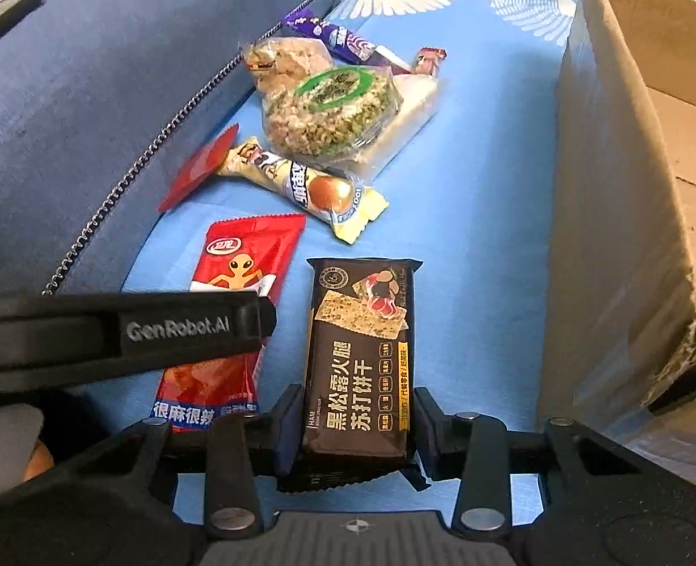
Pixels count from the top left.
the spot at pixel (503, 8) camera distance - 17 inches.
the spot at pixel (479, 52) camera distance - 15 inches.
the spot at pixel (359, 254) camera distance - 10 inches.
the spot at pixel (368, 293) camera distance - 7 inches.
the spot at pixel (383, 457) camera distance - 5 inches.
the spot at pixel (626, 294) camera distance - 4 inches.
